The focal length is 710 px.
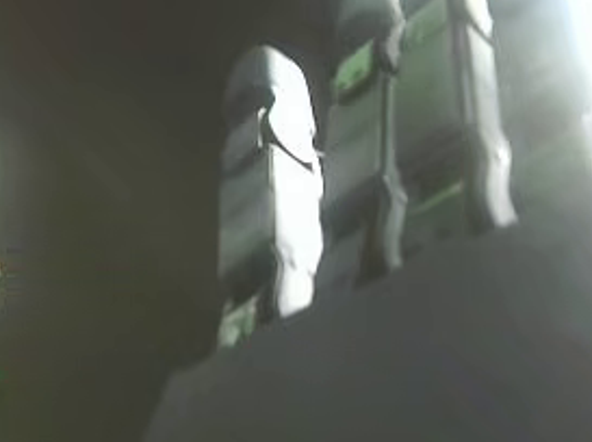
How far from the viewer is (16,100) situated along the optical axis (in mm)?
950

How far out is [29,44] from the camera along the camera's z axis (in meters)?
0.943

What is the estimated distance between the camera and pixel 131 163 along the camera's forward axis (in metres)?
0.942

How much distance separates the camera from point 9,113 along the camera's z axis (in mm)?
952

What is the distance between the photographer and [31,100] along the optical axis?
0.949 meters

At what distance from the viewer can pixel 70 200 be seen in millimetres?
952

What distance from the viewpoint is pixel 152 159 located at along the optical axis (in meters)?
0.939
